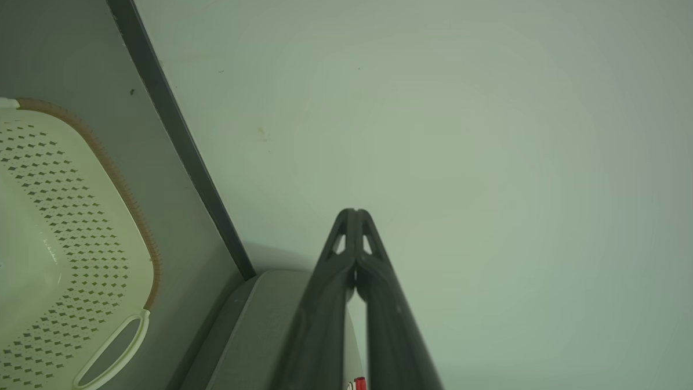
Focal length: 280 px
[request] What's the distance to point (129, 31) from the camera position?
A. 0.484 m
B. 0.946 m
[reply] A
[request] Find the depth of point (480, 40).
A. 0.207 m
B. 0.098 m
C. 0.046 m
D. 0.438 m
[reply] D
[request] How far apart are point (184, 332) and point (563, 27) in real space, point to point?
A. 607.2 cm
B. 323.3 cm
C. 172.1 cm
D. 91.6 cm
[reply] D
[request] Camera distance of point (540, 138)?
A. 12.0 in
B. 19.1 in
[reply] B
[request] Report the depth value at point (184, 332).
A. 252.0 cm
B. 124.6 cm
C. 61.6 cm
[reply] C
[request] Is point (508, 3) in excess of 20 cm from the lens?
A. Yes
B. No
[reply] A
